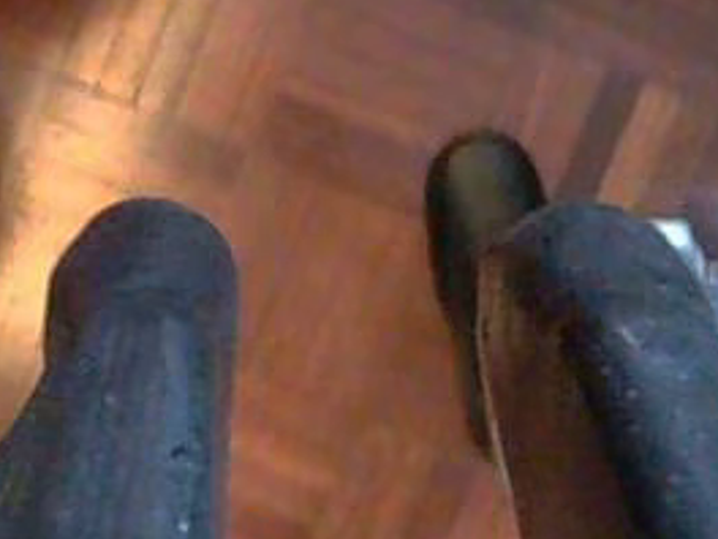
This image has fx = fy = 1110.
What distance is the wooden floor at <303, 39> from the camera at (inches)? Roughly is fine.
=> 25 in.
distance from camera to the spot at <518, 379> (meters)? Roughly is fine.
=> 0.10 m.
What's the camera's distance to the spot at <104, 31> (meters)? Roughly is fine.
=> 0.63 m.
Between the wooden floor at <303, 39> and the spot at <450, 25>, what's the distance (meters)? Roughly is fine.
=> 0.09 m.
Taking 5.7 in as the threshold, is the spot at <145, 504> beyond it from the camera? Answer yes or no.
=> No.
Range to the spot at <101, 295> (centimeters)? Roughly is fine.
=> 8 cm.
